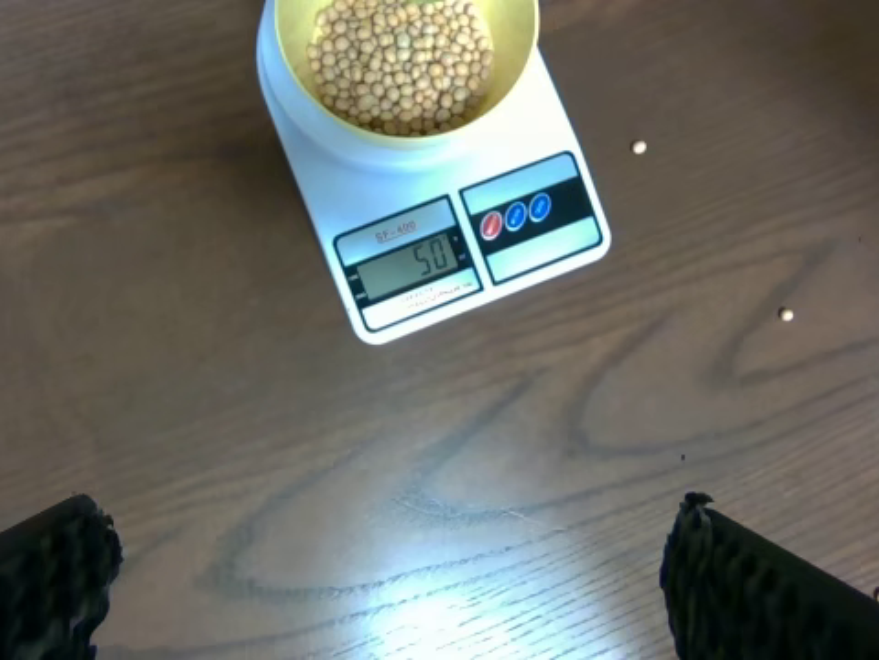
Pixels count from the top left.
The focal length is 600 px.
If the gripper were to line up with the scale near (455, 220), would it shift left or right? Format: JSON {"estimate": "right"}
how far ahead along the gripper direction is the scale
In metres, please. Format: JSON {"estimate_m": 0.243}
